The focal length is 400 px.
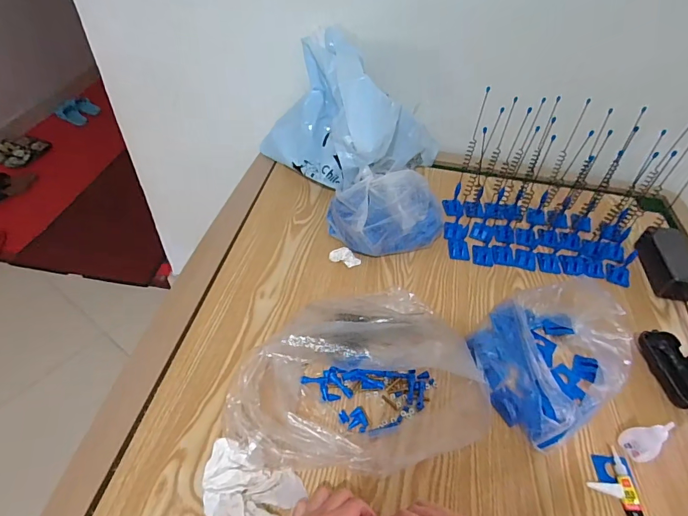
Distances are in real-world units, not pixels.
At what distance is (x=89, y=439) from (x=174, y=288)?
9.39 inches

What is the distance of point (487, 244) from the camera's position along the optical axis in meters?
0.71

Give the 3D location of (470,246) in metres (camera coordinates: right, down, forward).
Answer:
(0.230, -0.021, 0.734)

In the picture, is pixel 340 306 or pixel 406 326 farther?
pixel 340 306

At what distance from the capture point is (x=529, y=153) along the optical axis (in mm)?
727

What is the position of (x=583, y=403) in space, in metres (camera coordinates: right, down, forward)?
(0.306, 0.186, 0.516)

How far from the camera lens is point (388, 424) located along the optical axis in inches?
19.69

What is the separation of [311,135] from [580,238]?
552 millimetres

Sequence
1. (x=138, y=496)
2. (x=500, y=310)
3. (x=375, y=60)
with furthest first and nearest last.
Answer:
(x=375, y=60) > (x=500, y=310) > (x=138, y=496)

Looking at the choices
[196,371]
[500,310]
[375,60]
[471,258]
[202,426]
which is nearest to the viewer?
[202,426]

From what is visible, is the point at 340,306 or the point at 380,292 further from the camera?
the point at 380,292

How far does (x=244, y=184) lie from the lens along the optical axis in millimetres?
841

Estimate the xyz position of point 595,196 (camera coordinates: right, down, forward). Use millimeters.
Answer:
(440, -107, 705)

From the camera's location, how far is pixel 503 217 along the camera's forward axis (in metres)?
0.77

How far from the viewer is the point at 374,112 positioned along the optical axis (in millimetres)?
678

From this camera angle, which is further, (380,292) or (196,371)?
(380,292)

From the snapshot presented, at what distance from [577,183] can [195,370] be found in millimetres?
699

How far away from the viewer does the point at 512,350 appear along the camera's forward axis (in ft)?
1.81

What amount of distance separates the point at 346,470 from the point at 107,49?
43.68 inches

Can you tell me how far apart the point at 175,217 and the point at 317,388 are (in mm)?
996

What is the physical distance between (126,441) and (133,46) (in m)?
0.98

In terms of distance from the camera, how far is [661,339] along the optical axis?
1.971ft

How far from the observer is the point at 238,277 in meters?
0.65
